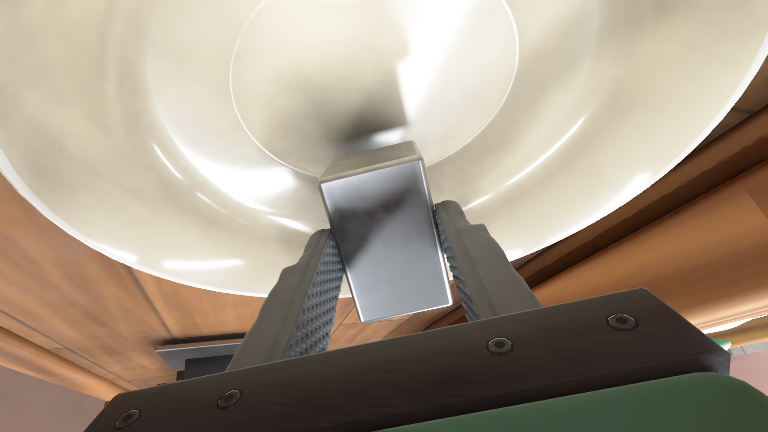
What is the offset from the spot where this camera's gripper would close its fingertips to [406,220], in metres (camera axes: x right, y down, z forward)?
(0.008, -0.009, -0.012)

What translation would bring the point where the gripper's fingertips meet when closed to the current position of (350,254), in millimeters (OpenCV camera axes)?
(-18, 8, -6)

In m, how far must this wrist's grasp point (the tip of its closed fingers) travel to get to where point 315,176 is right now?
0.074

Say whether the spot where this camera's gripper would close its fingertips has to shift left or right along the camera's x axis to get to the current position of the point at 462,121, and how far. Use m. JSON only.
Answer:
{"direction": "right", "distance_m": 0.042}

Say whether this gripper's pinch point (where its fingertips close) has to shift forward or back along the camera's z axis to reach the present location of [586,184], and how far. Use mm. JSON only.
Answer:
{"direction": "forward", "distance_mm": 26}

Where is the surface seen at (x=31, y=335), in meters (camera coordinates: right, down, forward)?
(-0.398, 0.135, 0.421)

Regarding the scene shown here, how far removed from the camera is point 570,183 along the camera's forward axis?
218 mm

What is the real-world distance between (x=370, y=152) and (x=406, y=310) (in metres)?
0.085

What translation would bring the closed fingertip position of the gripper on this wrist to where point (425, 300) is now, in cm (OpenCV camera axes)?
(1.9, 3.2, 0.2)

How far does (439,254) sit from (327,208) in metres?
0.058

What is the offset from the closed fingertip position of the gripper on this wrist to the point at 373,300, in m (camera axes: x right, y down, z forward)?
(-0.007, 0.032, 0.002)

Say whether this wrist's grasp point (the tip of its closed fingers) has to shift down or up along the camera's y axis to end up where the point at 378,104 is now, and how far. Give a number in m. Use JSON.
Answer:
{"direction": "up", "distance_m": 0.067}

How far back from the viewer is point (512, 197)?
24.5 centimetres

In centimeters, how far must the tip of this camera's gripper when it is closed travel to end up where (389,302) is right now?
3.3

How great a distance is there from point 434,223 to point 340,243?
0.149 ft

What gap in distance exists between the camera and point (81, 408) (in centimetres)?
330.1

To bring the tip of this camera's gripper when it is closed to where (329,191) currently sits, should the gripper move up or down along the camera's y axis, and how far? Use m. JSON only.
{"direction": "up", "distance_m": 0.022}

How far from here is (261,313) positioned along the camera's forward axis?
0.119m

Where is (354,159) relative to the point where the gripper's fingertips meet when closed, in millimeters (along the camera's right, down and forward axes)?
(-17, -40, 8)

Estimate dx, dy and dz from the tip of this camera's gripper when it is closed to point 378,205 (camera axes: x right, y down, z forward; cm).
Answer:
(-0.5, -1.5, -1.4)
